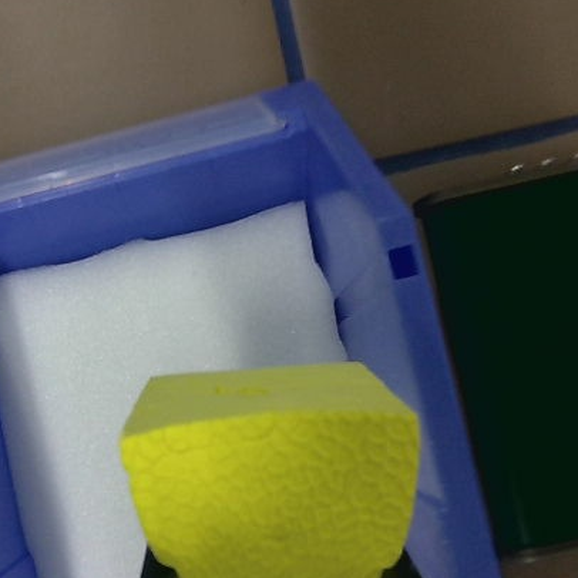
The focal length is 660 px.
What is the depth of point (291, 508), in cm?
13.0
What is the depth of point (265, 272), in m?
0.318
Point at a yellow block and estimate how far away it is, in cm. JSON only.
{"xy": [271, 474], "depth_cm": 12.9}
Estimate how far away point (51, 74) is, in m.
0.365
